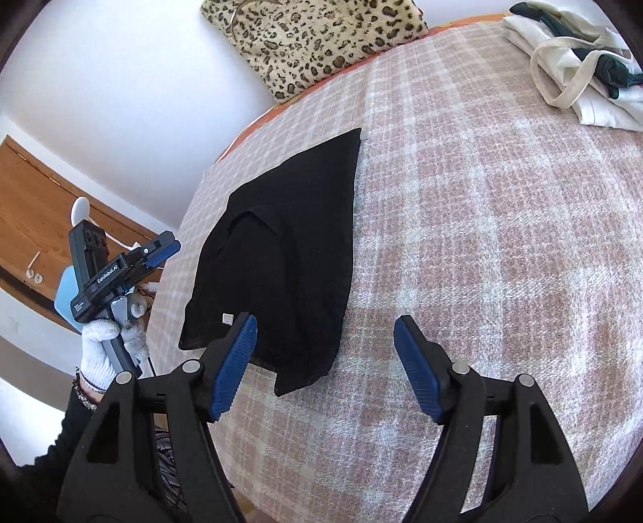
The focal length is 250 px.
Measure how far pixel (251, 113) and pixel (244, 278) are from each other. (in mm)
approx. 646 mm
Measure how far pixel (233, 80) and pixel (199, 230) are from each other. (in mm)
approx. 437 mm
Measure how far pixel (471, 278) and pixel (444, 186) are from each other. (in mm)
approx. 67 mm
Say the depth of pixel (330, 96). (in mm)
approx. 330 mm
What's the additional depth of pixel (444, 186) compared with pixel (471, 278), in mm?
approx. 33 mm
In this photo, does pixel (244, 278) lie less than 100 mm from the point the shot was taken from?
no
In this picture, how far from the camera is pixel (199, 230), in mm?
approx. 450 mm
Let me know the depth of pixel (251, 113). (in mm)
approx. 644 mm
